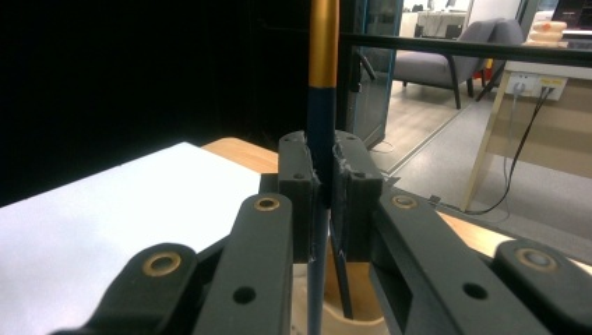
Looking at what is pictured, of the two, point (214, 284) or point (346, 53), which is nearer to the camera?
point (214, 284)

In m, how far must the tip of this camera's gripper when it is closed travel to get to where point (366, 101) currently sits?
1.680

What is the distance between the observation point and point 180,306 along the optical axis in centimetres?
5.1

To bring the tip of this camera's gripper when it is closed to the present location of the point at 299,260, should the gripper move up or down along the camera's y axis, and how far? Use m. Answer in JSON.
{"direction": "down", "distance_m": 0.020}

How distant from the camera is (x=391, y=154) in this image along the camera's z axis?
6.877 feet

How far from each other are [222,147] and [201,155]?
85mm

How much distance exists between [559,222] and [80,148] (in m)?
2.029

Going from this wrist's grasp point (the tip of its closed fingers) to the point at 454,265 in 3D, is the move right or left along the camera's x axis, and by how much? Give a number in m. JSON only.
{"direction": "right", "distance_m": 0.020}

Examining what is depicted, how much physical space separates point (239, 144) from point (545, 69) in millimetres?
1180

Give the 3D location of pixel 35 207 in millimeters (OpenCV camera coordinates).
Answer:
(-340, 52, 394)

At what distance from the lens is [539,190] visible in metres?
1.694

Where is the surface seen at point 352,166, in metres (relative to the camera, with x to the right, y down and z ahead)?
(0.016, 0.000, 0.083)

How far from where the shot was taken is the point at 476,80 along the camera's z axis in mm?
3580

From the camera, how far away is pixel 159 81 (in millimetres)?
1092

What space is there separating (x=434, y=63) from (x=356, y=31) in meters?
1.985

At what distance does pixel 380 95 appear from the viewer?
1.869 m

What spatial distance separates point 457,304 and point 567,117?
1467 mm

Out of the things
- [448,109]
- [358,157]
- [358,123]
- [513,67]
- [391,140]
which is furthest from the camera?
[448,109]

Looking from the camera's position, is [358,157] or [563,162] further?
[563,162]

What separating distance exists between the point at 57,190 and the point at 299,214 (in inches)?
18.99

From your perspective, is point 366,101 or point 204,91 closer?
point 204,91

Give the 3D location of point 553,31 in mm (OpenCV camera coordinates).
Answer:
(983, -519, 1151)

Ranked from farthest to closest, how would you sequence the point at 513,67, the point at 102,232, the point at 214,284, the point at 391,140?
the point at 391,140 > the point at 513,67 > the point at 102,232 > the point at 214,284

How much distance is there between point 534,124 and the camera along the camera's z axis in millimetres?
1186

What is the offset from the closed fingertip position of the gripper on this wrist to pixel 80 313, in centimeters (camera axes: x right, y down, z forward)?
(-19.5, 12.0, 14.8)

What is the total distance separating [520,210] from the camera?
5.067ft

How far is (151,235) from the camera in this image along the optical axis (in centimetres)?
34.7
